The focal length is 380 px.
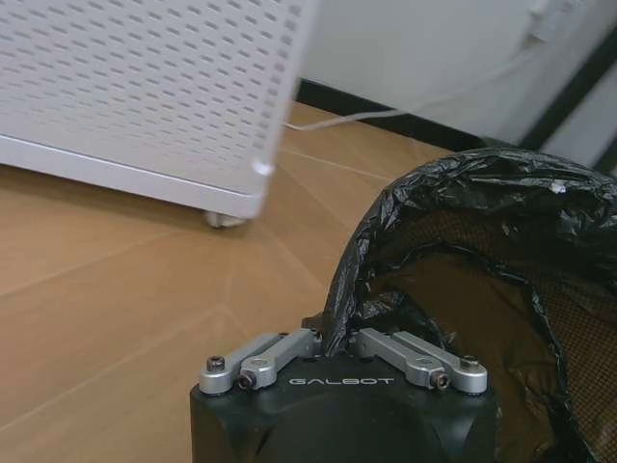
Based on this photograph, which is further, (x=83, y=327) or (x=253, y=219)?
(x=253, y=219)

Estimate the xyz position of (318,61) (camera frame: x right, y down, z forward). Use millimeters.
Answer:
(20, -397, 861)

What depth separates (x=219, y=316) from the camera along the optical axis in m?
0.465

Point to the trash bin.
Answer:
(482,280)

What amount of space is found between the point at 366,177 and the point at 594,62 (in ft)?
1.620

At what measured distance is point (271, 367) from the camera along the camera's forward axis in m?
0.151

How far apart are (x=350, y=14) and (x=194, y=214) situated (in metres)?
0.553

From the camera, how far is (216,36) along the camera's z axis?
0.343 m

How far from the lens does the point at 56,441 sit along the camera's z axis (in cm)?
33.1

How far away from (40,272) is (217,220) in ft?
0.699

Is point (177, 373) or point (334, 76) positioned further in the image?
point (334, 76)

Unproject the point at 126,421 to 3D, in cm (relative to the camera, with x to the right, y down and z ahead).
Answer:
(-17.4, 17.6, 35.8)

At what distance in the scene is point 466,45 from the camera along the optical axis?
0.835m

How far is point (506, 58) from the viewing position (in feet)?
2.797

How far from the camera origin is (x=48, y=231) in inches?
18.44

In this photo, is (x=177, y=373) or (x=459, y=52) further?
(x=459, y=52)

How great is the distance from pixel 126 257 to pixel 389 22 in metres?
0.706

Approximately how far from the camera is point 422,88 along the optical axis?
35.58 inches
